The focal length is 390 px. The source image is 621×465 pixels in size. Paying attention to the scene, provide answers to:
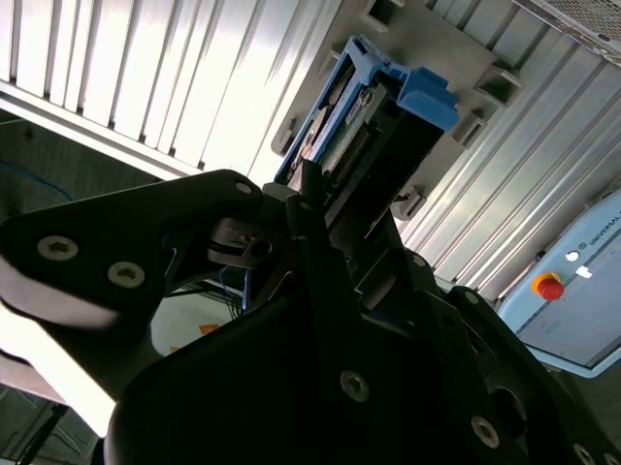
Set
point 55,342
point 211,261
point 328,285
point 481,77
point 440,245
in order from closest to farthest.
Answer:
point 55,342
point 328,285
point 211,261
point 481,77
point 440,245

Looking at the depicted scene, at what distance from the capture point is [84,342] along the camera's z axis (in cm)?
6.8

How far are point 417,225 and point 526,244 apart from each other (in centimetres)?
15.5

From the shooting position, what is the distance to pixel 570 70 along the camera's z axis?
41.1 cm

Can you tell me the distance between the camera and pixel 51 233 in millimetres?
71

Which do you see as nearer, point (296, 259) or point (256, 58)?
point (296, 259)

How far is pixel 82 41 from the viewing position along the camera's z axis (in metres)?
0.425

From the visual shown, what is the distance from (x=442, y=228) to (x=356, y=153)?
16.49 inches

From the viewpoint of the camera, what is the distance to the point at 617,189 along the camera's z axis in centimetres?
45.6

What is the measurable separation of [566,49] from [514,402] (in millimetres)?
444

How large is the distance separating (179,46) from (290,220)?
39.7 centimetres

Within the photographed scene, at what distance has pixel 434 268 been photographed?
55.7 centimetres

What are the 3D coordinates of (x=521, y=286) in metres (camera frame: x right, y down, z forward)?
(0.289, 0.076, 0.519)

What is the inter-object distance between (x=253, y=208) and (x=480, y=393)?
71mm

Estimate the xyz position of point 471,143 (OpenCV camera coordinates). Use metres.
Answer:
(0.182, -0.098, 0.431)

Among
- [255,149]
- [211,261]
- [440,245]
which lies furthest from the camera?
[440,245]

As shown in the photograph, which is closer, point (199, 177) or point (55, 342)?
point (55, 342)

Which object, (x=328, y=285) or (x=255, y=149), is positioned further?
(x=255, y=149)

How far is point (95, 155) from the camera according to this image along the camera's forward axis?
138.4 centimetres

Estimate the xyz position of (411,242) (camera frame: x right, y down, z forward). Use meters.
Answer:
(0.143, 0.017, 0.534)

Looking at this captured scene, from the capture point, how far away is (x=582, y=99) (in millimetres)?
425

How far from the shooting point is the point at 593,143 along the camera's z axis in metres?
0.451
